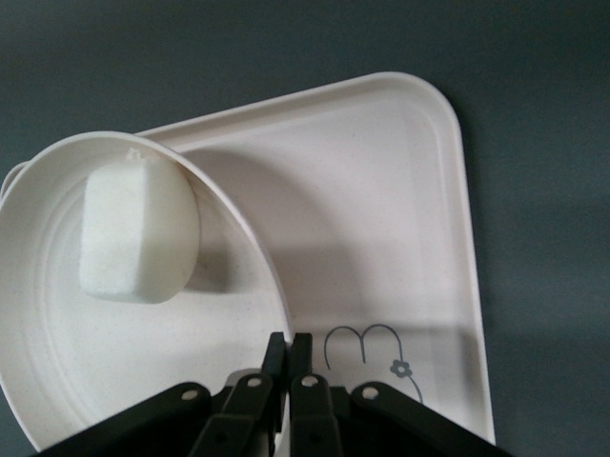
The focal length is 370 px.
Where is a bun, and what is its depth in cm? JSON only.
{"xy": [139, 228], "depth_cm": 14.0}
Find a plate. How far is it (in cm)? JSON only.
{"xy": [57, 382], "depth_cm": 20.9}
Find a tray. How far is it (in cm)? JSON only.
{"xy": [381, 239], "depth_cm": 18.5}
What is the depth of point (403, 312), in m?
0.186
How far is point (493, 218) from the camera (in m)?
0.172
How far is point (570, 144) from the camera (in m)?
0.160
